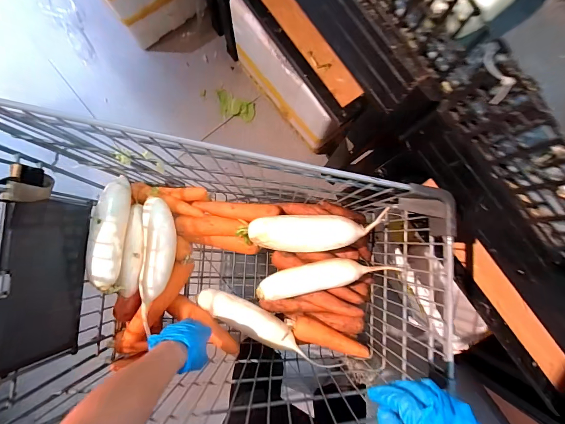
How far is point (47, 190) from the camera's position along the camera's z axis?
0.503 metres

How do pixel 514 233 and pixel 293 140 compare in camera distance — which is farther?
pixel 293 140

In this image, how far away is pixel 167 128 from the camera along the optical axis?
3.978 feet

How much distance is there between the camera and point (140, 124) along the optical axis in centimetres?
118.9

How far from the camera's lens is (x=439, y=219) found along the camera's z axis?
0.474 meters

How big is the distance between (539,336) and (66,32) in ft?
5.467

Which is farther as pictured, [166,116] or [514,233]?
[166,116]

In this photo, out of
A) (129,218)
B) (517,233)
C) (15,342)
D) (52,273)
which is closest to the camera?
(517,233)

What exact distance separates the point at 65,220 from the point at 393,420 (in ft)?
1.900

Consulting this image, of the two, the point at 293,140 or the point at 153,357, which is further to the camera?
the point at 293,140

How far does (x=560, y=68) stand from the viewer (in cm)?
40.4

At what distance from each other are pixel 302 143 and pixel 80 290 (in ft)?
2.674

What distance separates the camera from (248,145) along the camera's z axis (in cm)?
119.8

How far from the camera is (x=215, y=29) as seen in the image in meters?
1.161

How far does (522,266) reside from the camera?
46.1cm

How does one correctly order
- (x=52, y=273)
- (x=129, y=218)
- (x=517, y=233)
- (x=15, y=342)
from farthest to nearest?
(x=129, y=218) → (x=52, y=273) → (x=15, y=342) → (x=517, y=233)

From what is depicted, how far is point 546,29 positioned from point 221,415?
70.1 centimetres

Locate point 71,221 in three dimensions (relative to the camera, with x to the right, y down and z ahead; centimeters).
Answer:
(-37.7, 1.7, 56.5)

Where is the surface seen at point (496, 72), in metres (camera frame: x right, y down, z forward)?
(0.205, -0.134, 0.303)

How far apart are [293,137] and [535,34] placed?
0.800 meters

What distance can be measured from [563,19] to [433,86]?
18.7 centimetres

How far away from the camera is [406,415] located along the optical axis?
313mm

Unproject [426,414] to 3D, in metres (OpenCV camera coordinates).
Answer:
(0.139, 0.195, 0.304)
